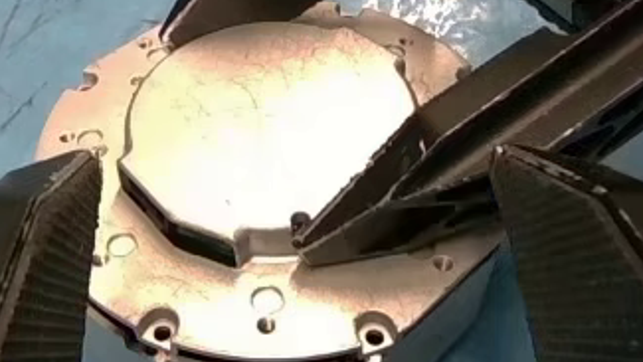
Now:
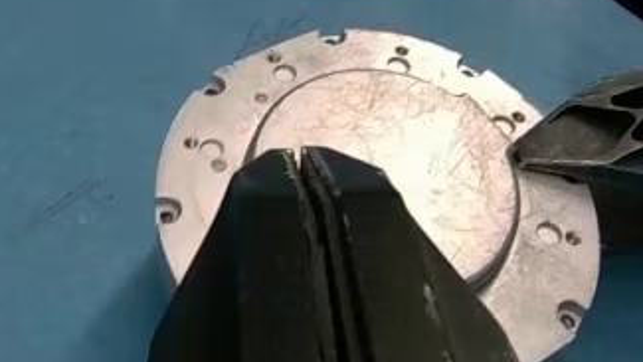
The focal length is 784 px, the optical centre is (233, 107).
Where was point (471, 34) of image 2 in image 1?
out of view
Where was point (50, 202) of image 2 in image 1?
out of view
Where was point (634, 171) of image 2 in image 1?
moved
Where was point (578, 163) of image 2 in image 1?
moved
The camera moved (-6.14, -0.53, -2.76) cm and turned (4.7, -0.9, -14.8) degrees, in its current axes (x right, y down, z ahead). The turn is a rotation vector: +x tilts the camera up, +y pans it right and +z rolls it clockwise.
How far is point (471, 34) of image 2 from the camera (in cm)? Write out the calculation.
In image 1: out of view, so can't triangulate
Depth ≈ 30.5 cm
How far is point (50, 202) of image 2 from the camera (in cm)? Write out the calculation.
In image 1: out of view, so can't triangulate
Depth ≈ 21.0 cm
